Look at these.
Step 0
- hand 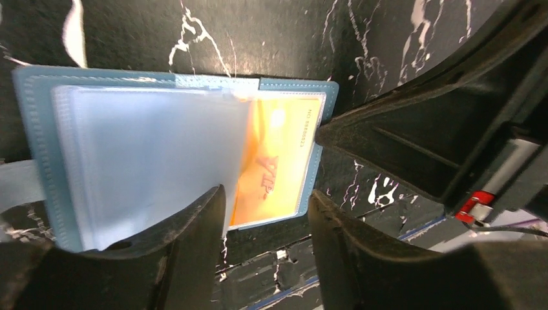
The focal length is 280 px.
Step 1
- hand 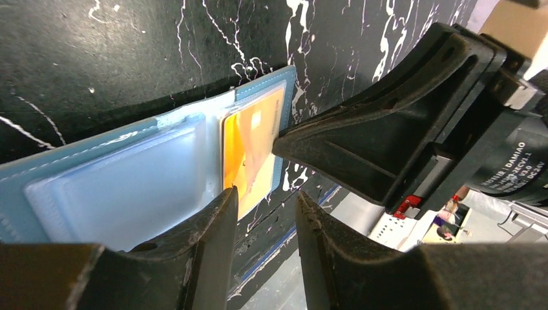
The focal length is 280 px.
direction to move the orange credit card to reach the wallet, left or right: left
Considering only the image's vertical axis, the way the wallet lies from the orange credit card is down.
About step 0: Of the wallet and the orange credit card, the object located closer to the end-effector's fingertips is the orange credit card.
